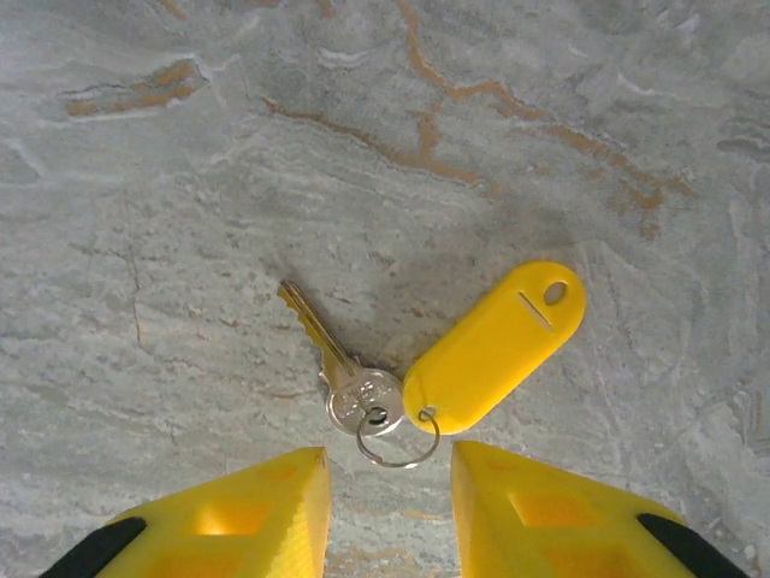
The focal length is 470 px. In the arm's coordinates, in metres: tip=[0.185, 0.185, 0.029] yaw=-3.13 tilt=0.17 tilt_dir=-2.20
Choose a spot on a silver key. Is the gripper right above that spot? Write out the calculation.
Silver key: at (362, 391)
Where the gripper would land: (383, 417)
Error right in the picture ≈ -0.004 m
Error up in the picture ≈ 0.008 m
Picture right, in the arm's axes = (cos(yaw), sin(yaw)) = (cos(-3.13), sin(-3.13)) = (-1.000, -0.012)
Picture up, in the arm's axes = (-sin(yaw), cos(yaw)) = (0.012, -1.000)
Move = error right × picture right + error up × picture up = -0.004 × (-1.000, -0.012) + 0.008 × (0.012, -1.000) = (0.004, -0.008) m
New position = tip + move = (0.185, 0.185) + (0.004, -0.008) = (0.189, 0.177) m
Distance to move = √(0.004² + (-0.008)²) = 0.009 m
Lined up (within 0.02 m)? 0.009 < 0.02, so yes
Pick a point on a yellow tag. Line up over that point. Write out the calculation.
Yellow tag: at (531, 313)
Where the gripper would land: (383, 417)
Error right in the picture ≈ 0.033 m
Error up in the picture ≈ 0.026 m
Picture right, in the arm's axes = (cos(yaw), sin(yaw)) = (cos(-3.13), sin(-3.13)) = (-1.000, -0.012)
Picture up, in the arm's axes = (-sin(yaw), cos(yaw)) = (0.012, -1.000)
Move = error right × picture right + error up × picture up = 0.033 × (-1.000, -0.012) + 0.026 × (0.012, -1.000) = (-0.033, -0.026) m
New position = tip + move = (0.185, 0.185) + (-0.033, -0.026) = (0.152, 0.159) m
Distance to move = √((-0.033)² + (-0.026)²) = 0.042 m
Lined up already (within 0.02 m)? 0.042 ≥ 0.02, so no
